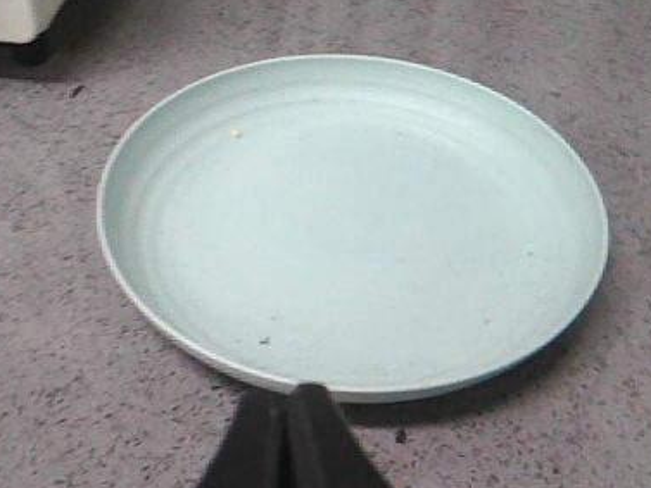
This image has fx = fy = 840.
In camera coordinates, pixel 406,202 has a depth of 37 centimeters.
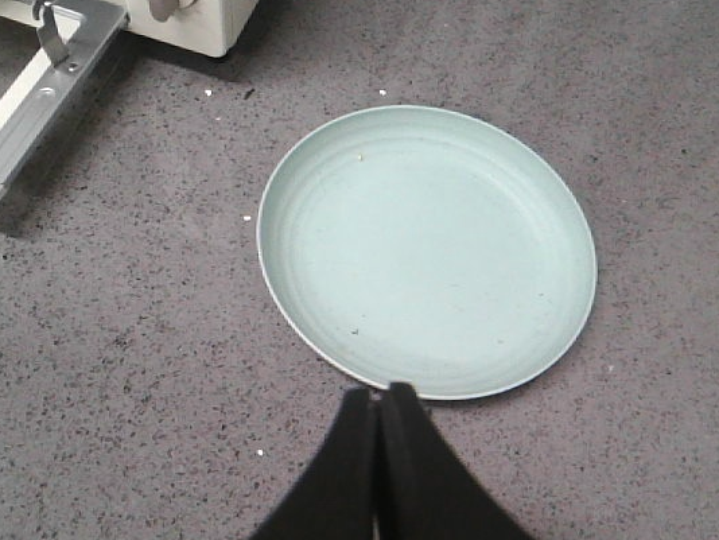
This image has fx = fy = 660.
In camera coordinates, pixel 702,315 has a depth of 41 centimeters.
